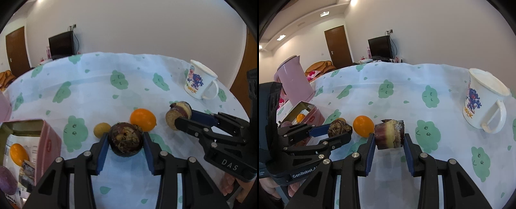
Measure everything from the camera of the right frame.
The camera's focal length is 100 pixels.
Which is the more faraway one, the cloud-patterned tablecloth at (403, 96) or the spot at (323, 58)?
The spot at (323, 58)
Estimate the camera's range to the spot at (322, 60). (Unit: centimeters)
About 299.9cm
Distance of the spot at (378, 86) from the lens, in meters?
About 0.283m
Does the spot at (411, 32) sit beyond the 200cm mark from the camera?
Nope
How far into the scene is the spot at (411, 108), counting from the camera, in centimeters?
About 21.2cm
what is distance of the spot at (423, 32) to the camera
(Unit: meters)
About 0.905m
